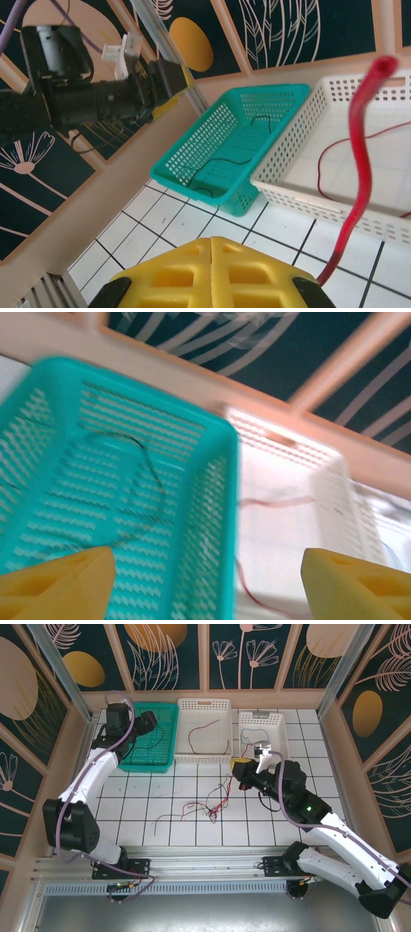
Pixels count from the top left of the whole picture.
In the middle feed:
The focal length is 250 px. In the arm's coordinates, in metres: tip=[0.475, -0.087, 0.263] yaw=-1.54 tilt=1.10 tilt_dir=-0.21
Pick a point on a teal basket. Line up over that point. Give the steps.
Teal basket: at (213, 504)
Spot straight below the gripper: (112, 609)
Offset right in the image: about 0.091 m
Offset up in the image: about 0.114 m
Image right, in the arm's axes = (cos(yaw), sin(yaw)) = (cos(-1.54), sin(-1.54)) = (0.031, -1.000)
Image up, in the arm's axes = (-sin(yaw), cos(yaw)) = (1.000, 0.031)
Move = offset right * image right + offset up * image up = 0.091 * (0.031, -1.000) + 0.114 * (1.000, 0.031) = (0.117, -0.087) m
Goal = tip + move = (0.475, -0.087) + (0.117, -0.087) = (0.592, -0.174) m
Length of the move = sqrt(0.117^2 + (-0.087)^2) = 0.146 m
Lined up before moving (within 0.02 m)? 0.146 >= 0.02, so no
